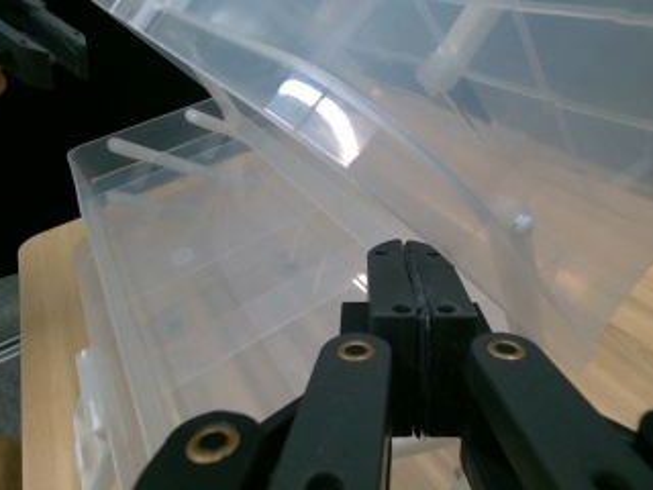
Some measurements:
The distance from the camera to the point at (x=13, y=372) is 1.247m.
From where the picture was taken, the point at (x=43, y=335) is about 0.442m away.
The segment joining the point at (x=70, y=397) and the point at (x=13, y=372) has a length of 1.087m.
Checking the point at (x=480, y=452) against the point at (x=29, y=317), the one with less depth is the point at (x=480, y=452).
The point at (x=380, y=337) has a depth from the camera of 0.077m.
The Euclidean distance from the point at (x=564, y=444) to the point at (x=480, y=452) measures 0.021m.
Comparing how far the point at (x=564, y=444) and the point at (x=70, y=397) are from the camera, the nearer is the point at (x=564, y=444).
